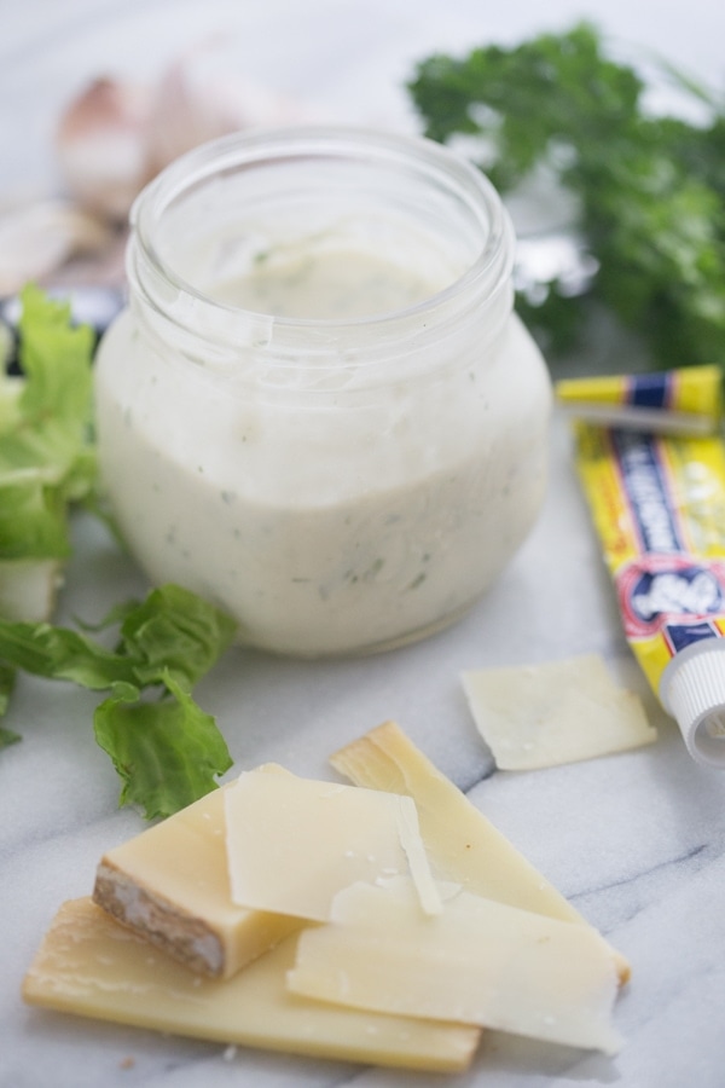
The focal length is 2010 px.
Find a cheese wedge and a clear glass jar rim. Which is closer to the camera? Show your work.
Cheese wedge: pixel (222, 1007), depth ≈ 31.5 cm
Clear glass jar rim: pixel (328, 148), depth ≈ 39.0 cm
Comparison: 31.5 < 39.0
Closer: cheese wedge
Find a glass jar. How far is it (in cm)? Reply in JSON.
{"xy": [324, 389], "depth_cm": 34.3}
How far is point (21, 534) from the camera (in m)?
0.381
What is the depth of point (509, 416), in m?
0.362
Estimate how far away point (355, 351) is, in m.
0.339
